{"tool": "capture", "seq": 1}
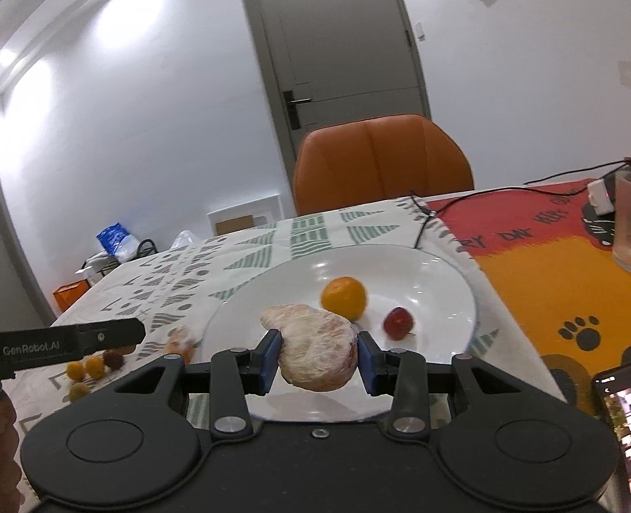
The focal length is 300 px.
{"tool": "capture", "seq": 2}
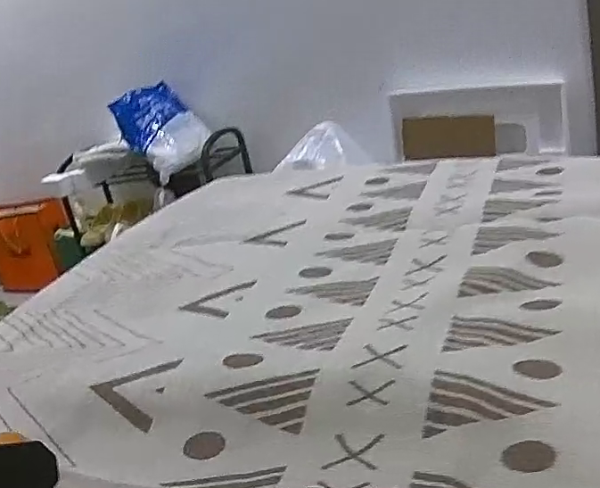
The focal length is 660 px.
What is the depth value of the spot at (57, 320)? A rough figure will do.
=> Approximately 399 millimetres.
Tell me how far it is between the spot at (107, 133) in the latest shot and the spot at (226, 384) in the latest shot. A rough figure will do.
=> ~2085 millimetres
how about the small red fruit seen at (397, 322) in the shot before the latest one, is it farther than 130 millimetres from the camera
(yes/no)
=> yes
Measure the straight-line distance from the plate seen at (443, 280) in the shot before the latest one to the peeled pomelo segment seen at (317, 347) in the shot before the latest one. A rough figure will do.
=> Best guess: 147 millimetres.
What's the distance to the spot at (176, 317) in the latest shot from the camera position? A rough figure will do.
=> I'd estimate 362 millimetres.
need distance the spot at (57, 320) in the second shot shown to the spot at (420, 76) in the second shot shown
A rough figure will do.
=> The distance is about 1466 millimetres.
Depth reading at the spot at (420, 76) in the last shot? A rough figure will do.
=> It's roughly 1702 millimetres from the lens.
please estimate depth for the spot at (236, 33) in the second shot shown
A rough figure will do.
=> Somewhere near 1873 millimetres.
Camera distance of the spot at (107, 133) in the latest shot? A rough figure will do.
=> Approximately 2215 millimetres.
